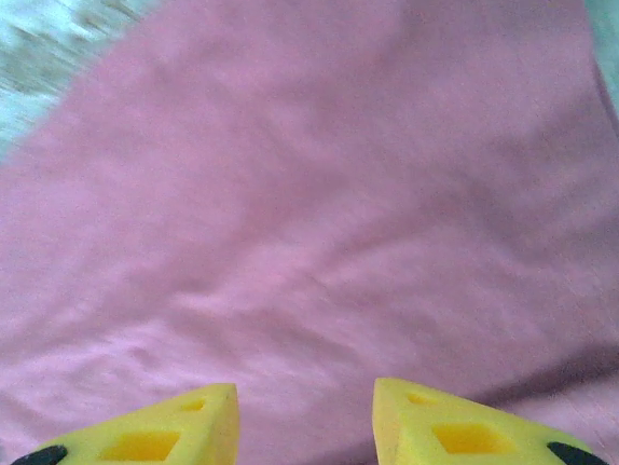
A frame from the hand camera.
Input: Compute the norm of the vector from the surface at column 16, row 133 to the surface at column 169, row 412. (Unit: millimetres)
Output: 175 millimetres or so.
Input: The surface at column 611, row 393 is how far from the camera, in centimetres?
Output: It's roughly 11.9 centimetres from the lens.
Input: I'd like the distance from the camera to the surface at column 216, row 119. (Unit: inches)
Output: Roughly 6.0 inches from the viewpoint.
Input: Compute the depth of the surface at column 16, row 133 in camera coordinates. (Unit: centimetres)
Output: 18.8 centimetres or so.
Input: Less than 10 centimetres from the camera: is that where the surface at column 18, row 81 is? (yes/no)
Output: No.
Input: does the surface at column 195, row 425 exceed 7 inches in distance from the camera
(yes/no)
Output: No.
